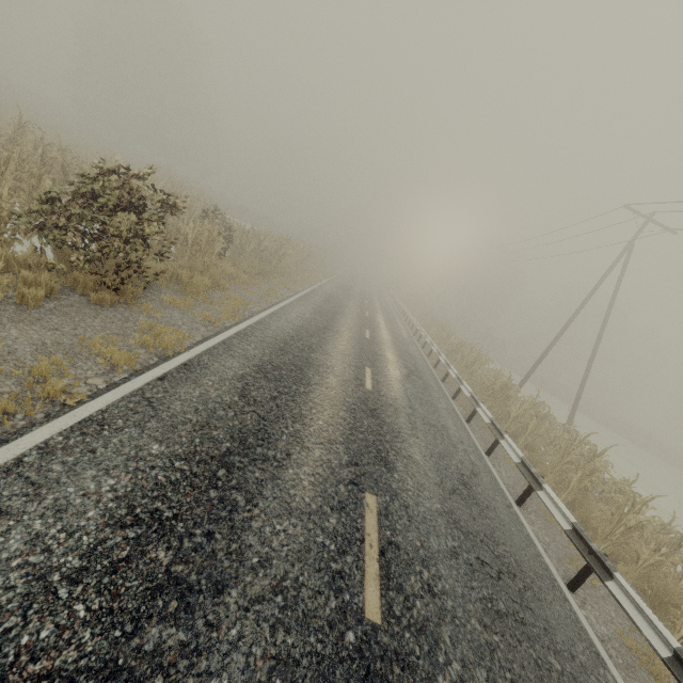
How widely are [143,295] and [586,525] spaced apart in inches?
481

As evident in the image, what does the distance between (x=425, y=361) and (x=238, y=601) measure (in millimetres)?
15256

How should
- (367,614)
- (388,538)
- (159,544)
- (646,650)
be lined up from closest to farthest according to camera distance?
(159,544), (367,614), (388,538), (646,650)

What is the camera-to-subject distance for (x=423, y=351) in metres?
20.2

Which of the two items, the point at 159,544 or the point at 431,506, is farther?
the point at 431,506

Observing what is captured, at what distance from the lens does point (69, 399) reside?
4.07m

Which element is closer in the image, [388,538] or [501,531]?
[388,538]

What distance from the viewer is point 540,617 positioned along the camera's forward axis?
4.48 m

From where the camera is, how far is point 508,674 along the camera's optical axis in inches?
135

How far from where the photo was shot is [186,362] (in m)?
5.82

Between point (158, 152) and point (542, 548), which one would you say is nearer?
point (542, 548)

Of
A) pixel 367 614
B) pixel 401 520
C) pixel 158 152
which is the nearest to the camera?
pixel 367 614

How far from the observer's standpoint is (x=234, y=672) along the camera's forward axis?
7.70 feet

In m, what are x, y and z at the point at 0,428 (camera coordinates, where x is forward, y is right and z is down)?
(3.31, -3.31, 0.84)

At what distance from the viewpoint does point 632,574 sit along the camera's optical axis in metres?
6.50

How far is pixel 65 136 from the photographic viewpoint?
958 inches

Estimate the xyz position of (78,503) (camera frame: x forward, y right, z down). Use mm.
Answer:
(2887, -2224, 1367)

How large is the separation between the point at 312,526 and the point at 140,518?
1.74 metres

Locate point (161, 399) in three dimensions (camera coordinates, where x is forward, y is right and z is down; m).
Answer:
(4.62, -2.44, 0.79)
